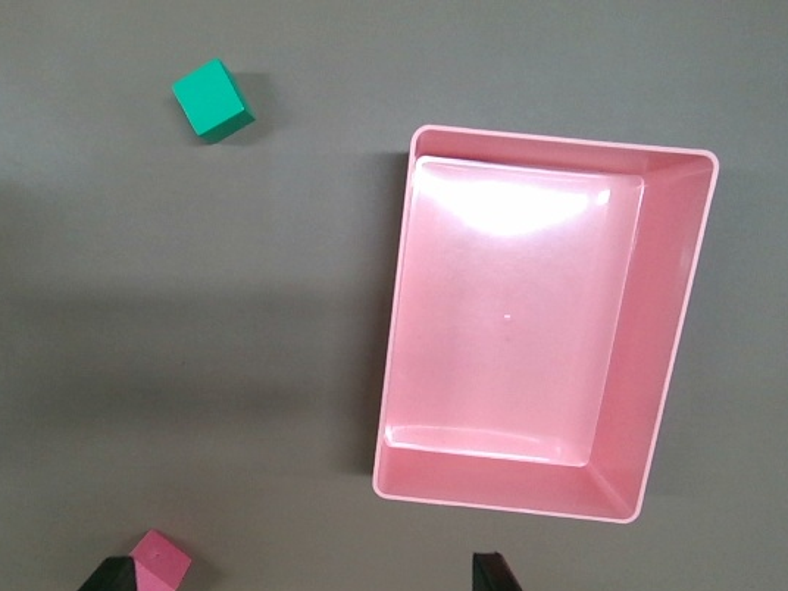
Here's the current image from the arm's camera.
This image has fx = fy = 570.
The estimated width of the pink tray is 255 mm.
